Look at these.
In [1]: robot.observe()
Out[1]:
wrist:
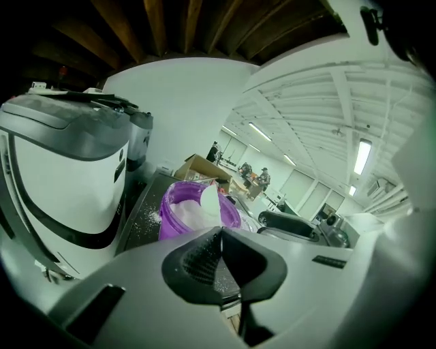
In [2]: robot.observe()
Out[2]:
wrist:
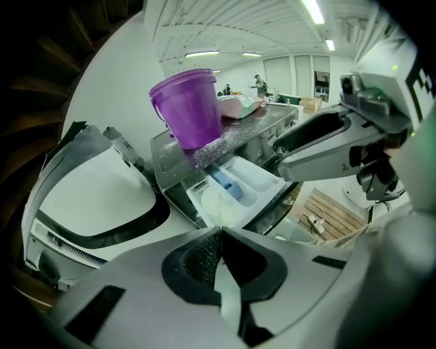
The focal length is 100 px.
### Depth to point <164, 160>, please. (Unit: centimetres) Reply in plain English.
Somewhere near 26.1 cm.

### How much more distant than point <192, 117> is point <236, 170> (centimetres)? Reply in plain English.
That's about 4.2 cm.

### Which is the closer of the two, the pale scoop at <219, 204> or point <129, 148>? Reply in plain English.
The pale scoop at <219, 204>, by the look of it.

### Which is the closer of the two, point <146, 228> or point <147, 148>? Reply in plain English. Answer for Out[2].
Should be point <146, 228>.

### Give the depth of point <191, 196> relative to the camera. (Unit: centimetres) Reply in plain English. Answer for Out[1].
28.0 cm or so.

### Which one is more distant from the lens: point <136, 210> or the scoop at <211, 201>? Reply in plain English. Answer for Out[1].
That's point <136, 210>.

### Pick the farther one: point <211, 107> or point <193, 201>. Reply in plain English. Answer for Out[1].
Point <211, 107>.

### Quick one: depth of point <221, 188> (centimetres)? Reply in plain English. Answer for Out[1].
Point <221, 188> sits about 80.8 cm away.

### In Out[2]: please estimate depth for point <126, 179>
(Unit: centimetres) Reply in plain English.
I'd estimate 29.8 cm.

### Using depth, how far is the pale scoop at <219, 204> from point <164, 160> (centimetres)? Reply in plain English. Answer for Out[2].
It's about 19.1 cm.

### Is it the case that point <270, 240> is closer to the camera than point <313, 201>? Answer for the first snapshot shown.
Yes.

